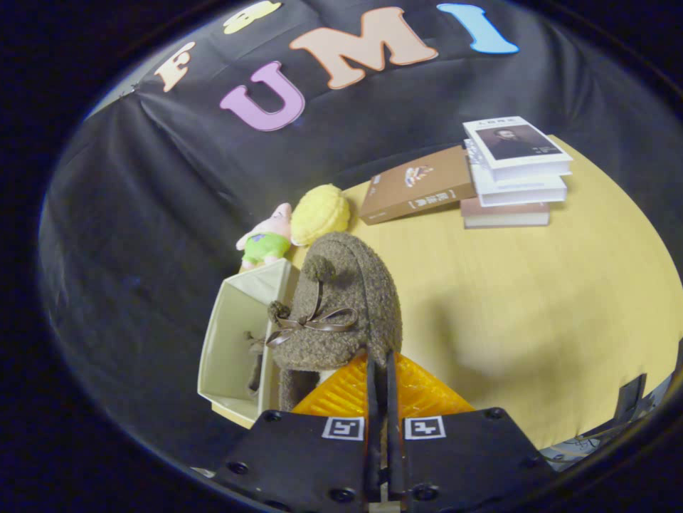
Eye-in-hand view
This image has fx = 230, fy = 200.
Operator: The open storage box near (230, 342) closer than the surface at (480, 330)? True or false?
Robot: false
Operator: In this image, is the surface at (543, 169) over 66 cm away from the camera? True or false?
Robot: false
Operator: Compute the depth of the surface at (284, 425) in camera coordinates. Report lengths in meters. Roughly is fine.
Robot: Around 0.06 m.
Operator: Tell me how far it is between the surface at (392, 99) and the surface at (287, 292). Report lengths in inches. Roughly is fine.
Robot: It comes to 27 in.
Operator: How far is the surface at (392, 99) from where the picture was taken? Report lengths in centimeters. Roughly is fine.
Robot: Somewhere near 55 cm.
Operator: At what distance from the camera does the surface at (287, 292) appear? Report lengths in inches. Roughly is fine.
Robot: Looks like 13 in.
